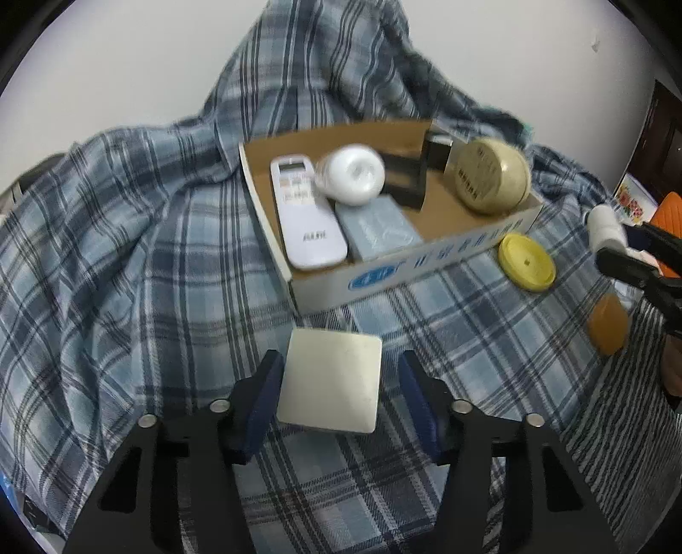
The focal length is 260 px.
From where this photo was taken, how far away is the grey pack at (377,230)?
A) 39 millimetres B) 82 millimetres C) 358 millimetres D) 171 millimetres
D
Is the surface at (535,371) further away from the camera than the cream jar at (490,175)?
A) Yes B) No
B
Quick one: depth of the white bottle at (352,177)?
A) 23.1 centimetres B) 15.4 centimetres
B
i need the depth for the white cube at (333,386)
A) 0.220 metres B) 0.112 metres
B
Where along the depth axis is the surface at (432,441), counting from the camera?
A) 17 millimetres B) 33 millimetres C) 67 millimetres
C
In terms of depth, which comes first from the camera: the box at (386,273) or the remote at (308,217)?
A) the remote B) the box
B
